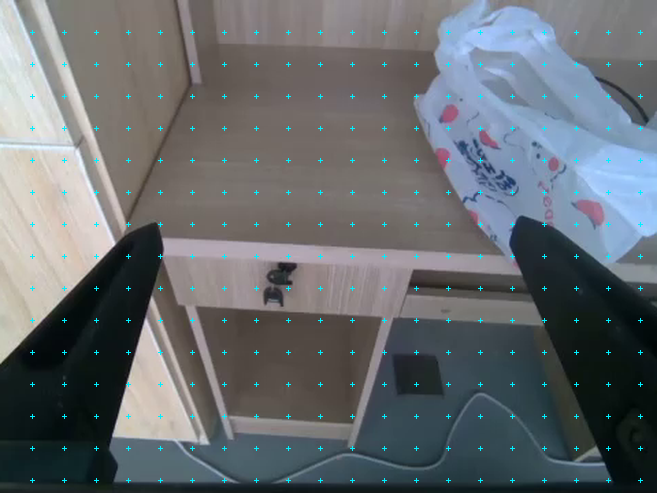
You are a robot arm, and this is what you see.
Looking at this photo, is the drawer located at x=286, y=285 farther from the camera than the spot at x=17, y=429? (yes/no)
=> yes
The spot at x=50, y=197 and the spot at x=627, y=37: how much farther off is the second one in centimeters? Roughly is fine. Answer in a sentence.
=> The gap is 38 cm.
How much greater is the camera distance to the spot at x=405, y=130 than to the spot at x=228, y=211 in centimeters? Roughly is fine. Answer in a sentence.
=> The spot at x=405, y=130 is 13 cm farther back.
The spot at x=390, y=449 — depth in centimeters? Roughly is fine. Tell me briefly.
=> Roughly 106 cm from the viewpoint.
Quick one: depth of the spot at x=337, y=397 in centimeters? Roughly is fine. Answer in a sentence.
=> It's about 100 cm away.
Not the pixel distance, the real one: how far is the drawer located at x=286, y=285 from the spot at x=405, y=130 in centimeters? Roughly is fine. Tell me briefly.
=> Around 28 cm, point to point.
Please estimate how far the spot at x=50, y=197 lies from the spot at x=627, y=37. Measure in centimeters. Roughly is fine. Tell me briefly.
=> Straight line: 93 cm.
